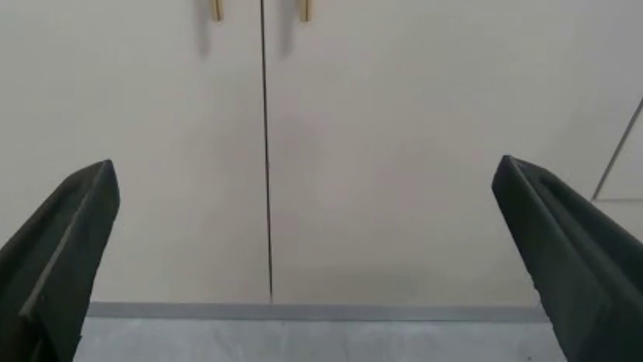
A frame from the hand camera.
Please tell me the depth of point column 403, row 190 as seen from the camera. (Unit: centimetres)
64.3
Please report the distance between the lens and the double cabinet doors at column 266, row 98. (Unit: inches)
21.4
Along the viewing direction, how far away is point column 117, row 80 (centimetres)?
51.5
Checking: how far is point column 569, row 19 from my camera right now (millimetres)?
522
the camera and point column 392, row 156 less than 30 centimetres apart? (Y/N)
N
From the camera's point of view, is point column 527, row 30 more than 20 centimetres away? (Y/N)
Y
